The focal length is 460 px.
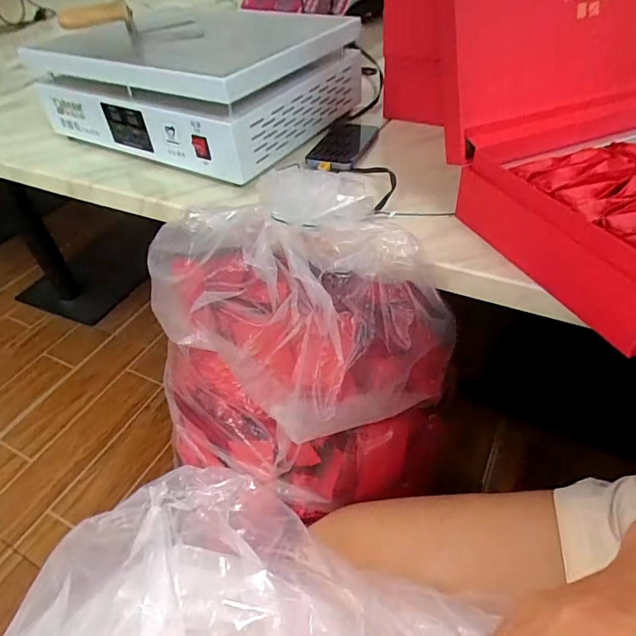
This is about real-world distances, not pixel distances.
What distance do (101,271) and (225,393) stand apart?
3.984ft

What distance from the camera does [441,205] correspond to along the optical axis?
0.554m

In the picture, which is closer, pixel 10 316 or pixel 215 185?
pixel 215 185

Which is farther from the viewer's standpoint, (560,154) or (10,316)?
(10,316)

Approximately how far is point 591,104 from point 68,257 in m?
1.486

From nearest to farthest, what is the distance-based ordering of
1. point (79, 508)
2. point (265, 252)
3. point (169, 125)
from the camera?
1. point (265, 252)
2. point (169, 125)
3. point (79, 508)

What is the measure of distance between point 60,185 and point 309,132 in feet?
1.248

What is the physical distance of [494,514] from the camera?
16.44 inches

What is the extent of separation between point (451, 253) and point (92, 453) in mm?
1090

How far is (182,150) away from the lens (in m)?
0.615

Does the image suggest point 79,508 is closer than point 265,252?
No

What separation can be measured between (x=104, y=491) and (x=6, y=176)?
2.445 feet

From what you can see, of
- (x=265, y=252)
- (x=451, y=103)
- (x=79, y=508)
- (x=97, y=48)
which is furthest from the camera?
(x=79, y=508)

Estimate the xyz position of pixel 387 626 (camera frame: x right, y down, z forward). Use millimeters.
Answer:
(49, 215, 318)

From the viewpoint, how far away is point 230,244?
0.438m

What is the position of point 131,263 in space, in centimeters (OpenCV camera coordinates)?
(-60.4, -17.8, 147.7)

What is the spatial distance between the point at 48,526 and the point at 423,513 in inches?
38.87

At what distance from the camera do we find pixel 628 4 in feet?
1.735

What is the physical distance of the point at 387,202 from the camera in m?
0.548

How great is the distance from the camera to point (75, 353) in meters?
1.441

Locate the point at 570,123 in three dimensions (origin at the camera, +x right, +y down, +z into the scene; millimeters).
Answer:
(279, -215, 504)

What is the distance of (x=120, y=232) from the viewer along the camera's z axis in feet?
4.547

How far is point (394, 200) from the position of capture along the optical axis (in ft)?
1.799
